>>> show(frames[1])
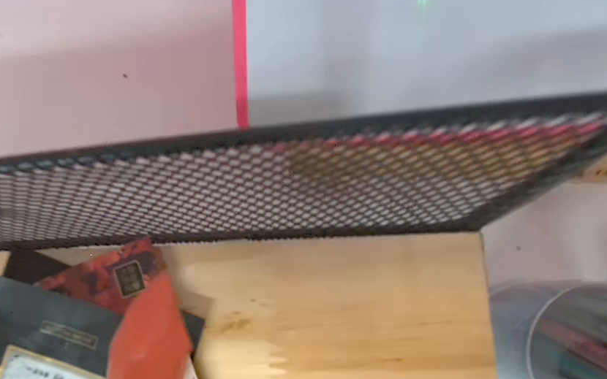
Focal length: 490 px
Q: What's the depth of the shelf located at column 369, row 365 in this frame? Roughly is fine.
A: 168 mm
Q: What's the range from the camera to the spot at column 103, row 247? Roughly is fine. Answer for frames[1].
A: 164 mm
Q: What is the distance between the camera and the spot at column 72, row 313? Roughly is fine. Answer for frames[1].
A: 151 mm
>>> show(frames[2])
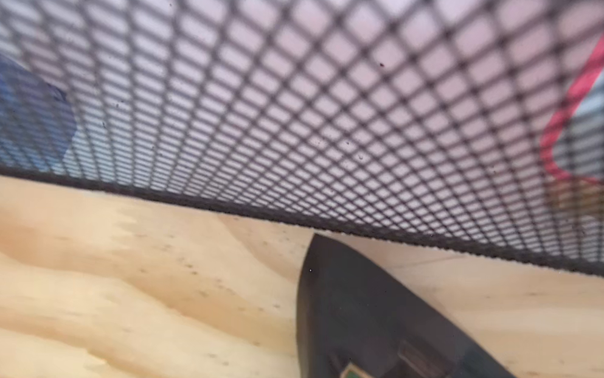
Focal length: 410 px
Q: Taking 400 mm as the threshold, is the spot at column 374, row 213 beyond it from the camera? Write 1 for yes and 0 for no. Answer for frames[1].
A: 0
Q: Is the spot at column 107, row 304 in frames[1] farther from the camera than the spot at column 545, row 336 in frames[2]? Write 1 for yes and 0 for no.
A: 1
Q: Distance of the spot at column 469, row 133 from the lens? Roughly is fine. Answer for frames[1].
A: 102 mm
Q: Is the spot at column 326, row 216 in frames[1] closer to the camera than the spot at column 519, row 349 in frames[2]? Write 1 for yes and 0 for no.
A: 0
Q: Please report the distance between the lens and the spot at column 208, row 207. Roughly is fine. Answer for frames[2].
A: 113 mm
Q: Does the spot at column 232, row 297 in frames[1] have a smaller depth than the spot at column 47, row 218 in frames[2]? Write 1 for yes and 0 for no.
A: 0
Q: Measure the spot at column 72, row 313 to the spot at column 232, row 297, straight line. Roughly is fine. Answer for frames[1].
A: 55 mm
